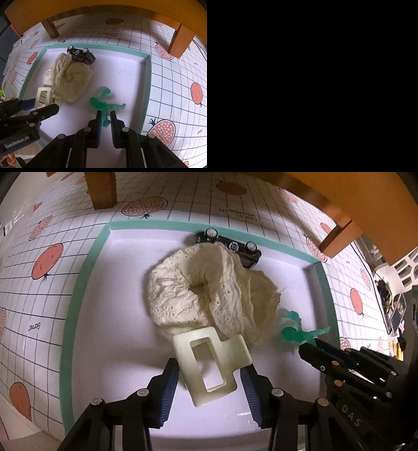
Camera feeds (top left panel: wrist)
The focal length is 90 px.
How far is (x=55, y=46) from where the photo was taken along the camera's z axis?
205 mm

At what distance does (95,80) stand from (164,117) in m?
0.153

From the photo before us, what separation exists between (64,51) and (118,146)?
9.66 inches

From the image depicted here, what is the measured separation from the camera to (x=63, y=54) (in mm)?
147

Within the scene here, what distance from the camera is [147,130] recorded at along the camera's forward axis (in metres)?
0.116

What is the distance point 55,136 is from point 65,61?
0.490 feet

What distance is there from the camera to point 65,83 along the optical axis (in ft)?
0.456

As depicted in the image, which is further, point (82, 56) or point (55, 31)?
point (55, 31)

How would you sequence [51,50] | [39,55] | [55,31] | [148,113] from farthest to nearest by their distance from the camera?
[55,31]
[51,50]
[39,55]
[148,113]

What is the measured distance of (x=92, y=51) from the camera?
18.7 centimetres

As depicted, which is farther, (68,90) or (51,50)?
(51,50)

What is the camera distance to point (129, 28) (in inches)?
9.23

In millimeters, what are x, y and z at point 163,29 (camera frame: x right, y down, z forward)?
(239, -226, 228)

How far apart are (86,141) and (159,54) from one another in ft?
0.773

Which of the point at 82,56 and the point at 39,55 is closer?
the point at 82,56

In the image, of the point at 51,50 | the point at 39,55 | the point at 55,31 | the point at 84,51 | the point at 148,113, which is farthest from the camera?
the point at 55,31

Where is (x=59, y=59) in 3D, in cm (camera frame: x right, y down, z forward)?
(-8.1, -4.7, 14.1)

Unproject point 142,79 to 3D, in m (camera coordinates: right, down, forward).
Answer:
(0.075, -0.009, 0.152)

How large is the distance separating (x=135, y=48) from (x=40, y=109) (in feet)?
0.762

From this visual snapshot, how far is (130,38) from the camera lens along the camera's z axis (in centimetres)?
20.9

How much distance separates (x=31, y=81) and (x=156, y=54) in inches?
13.97

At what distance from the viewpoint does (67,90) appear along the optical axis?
0.452ft

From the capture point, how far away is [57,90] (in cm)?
13.2
